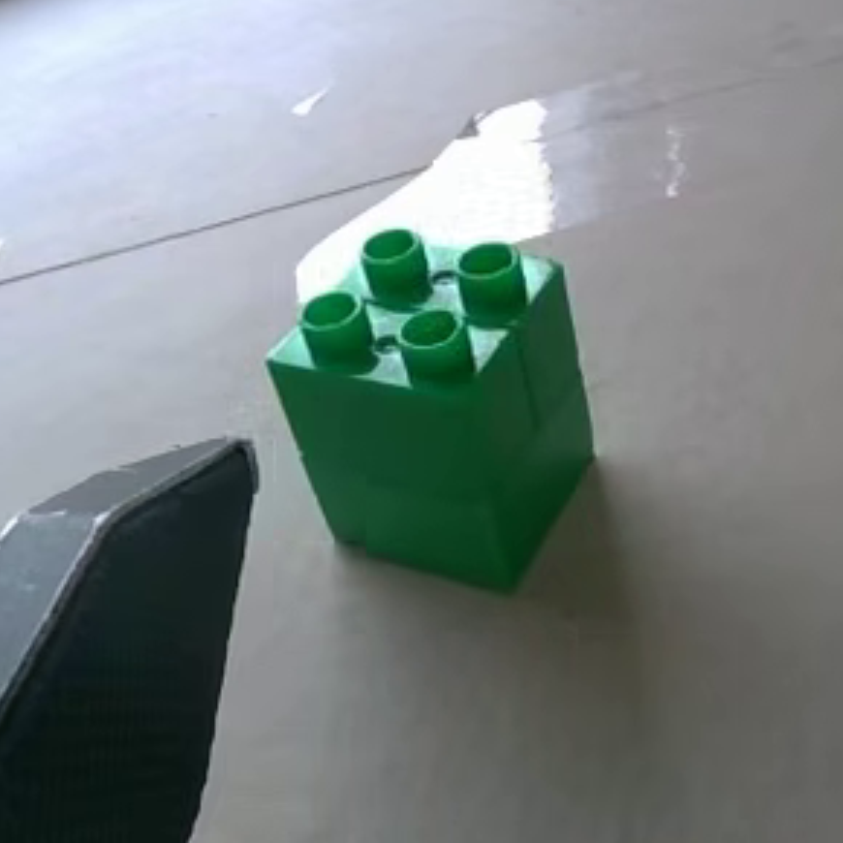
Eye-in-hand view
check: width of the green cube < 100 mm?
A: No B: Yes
B
